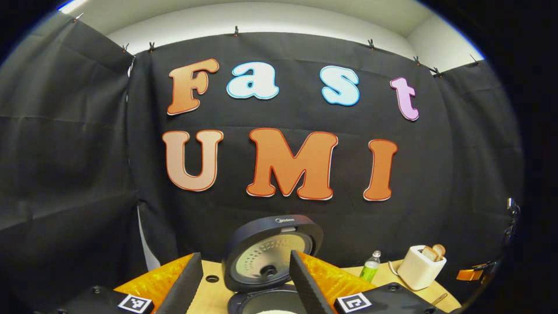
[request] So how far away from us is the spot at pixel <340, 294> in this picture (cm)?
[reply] Roughly 7.3cm from the viewpoint.
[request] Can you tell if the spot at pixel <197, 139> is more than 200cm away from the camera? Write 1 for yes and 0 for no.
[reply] 0
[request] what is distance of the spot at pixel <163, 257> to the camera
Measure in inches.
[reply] Roughly 32.7in.
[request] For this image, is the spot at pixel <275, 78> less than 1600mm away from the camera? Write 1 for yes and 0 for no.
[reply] 1
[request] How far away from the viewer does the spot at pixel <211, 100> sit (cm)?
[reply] Around 80.6cm.
